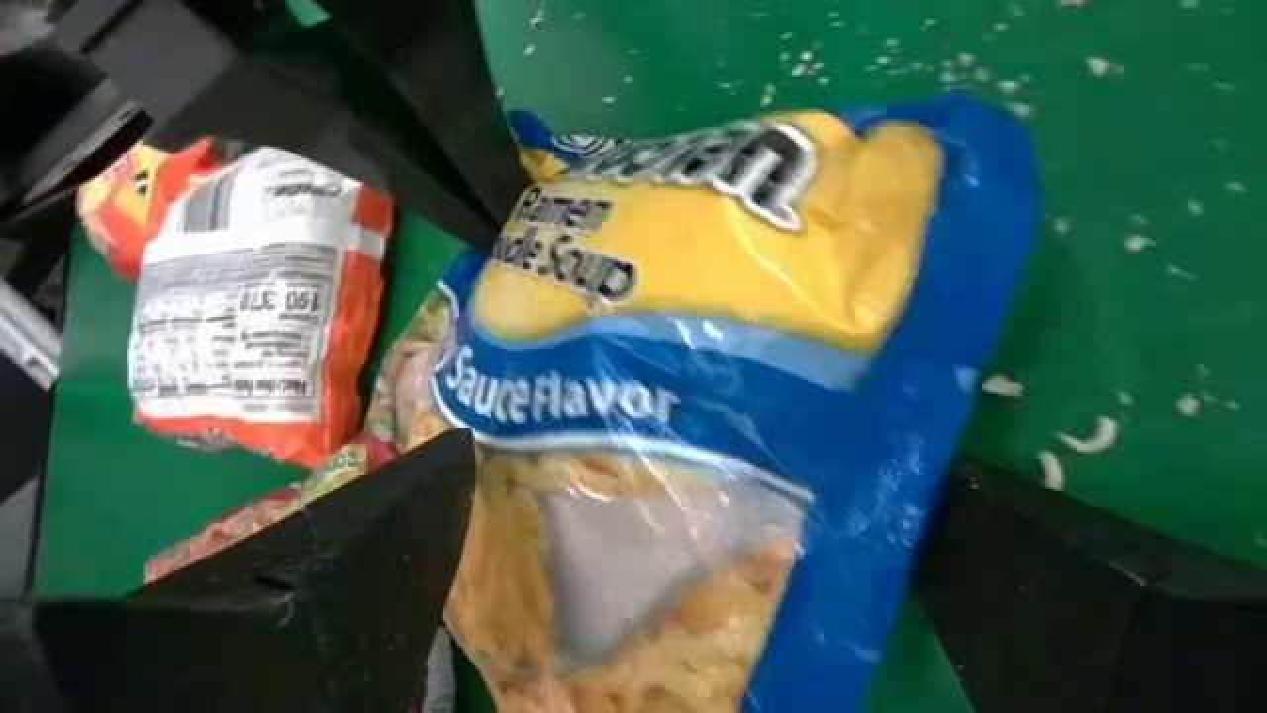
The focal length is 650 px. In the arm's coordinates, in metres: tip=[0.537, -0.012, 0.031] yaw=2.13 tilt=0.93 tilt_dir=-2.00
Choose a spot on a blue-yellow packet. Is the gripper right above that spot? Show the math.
Blue-yellow packet: at (701, 353)
Spot straight below the gripper: (690, 468)
Gap right in the image: about 0.017 m
Gap up in the image: about 0.009 m
Image right, in the arm's axes = (cos(yaw), sin(yaw)) = (cos(2.13), sin(2.13)) = (-0.531, 0.848)
Image up, in the arm's axes = (-sin(yaw), cos(yaw)) = (-0.848, -0.531)
Move = gap right * image right + gap up * image up = 0.017 * (-0.531, 0.848) + 0.009 * (-0.848, -0.531) = (-0.017, 0.010) m
New position = tip + move = (0.537, -0.012) + (-0.017, 0.010) = (0.520, -0.002) m
Distance to move = sqrt((-0.017)^2 + 0.010^2) = 0.01972 m
Lined up (within 0.02 m)? 0.01972 < 0.02, so yes
